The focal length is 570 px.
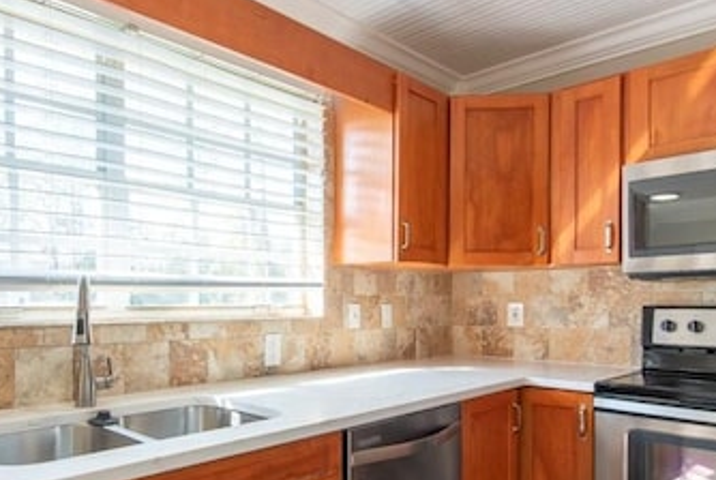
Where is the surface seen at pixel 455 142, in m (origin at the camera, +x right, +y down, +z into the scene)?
(0.42, -0.44, 2.91)

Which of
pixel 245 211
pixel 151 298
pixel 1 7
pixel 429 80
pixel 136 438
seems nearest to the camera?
pixel 136 438

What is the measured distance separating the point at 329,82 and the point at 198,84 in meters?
0.50

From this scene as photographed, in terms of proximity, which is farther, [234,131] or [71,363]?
[234,131]

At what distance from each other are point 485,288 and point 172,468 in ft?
8.01

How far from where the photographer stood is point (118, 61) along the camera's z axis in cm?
185

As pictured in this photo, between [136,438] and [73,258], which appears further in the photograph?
[73,258]

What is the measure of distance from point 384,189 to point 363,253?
290mm

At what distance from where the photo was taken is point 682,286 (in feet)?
8.99

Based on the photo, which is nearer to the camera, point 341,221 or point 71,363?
point 71,363

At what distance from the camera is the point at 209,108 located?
217cm

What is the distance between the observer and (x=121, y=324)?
5.74ft

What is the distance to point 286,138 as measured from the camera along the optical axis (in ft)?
8.13

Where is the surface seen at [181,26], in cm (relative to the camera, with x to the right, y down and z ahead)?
(-55, -64, 176)

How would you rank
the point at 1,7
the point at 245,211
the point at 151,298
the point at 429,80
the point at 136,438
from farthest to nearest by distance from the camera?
1. the point at 429,80
2. the point at 245,211
3. the point at 151,298
4. the point at 1,7
5. the point at 136,438

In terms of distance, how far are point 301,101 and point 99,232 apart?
3.77ft

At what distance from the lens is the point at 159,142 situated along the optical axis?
6.45 ft

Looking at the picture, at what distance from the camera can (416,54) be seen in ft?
10.1

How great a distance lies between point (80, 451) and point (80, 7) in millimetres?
1309

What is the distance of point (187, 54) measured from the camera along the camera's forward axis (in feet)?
6.78

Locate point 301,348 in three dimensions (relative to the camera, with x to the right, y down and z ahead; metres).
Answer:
(-0.26, 0.47, 2.43)

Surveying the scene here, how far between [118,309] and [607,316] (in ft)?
7.29

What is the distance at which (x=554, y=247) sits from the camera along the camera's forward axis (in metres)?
2.82
